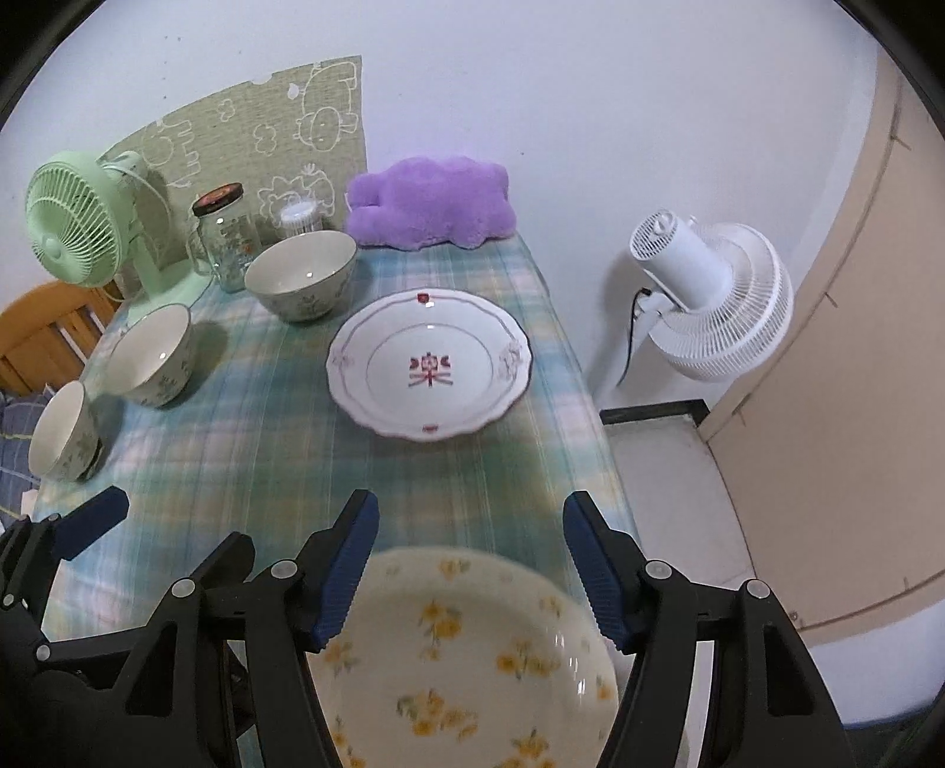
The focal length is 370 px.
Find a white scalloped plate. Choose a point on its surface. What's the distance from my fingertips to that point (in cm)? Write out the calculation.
Where the fingertips would meet: at (472, 504), depth ≈ 12.9 cm
White scalloped plate: at (432, 367), depth ≈ 32.5 cm
Forward = object depth - fingertip depth = 32.5 - 12.9 = 19.6 cm
Right of the fingertips ≈ -3.5 cm
Down from the fingertips ≈ -7.0 cm
Distance = sqrt(forward^2 + right^2 + down^2) = sqrt(19.6^2 + (-3.5)^2 + (-7.0)^2) = 21.1 cm
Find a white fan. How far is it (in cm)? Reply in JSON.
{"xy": [703, 296], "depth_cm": 44.2}
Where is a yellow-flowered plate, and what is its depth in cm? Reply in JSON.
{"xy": [461, 662], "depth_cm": 17.4}
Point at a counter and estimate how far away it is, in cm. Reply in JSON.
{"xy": [266, 426], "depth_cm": 28.7}
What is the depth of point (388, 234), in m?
0.426
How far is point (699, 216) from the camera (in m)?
0.533
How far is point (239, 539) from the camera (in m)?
0.108
